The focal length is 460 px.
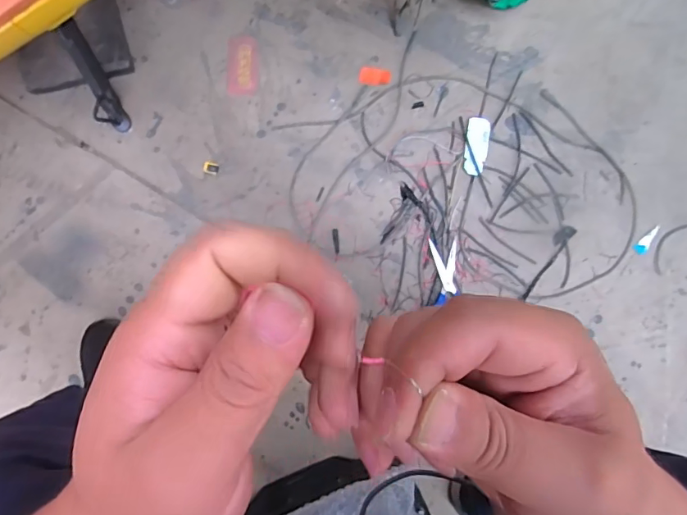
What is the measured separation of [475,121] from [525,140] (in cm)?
8.9

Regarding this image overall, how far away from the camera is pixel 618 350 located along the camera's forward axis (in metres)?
0.766

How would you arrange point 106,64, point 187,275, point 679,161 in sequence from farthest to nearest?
point 679,161 > point 106,64 > point 187,275

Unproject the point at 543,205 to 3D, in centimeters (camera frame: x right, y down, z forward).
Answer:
(32.5, -8.5, 75.2)

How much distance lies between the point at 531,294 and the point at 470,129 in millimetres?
286

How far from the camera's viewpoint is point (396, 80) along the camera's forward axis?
0.739 meters

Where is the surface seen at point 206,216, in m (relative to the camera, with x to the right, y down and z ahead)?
(-0.215, -0.064, 0.724)

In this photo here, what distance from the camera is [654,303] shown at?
0.758m

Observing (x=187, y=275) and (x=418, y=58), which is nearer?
(x=187, y=275)

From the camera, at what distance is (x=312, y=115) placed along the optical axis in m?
0.732

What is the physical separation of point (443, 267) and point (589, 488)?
2.012 ft

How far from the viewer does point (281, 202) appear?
72.4cm

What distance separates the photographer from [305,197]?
727 mm

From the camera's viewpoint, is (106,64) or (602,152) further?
(602,152)

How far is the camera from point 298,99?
2.401 feet

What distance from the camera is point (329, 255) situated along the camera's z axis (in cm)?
73.2

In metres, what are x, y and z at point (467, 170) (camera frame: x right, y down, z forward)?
(0.200, -0.139, 0.742)

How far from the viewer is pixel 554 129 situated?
0.746 m

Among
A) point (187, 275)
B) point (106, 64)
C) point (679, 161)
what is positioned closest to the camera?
point (187, 275)

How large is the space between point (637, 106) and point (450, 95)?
307 millimetres

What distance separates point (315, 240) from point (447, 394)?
1.983ft

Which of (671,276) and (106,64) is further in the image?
(671,276)

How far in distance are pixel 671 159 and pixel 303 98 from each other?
23.68 inches
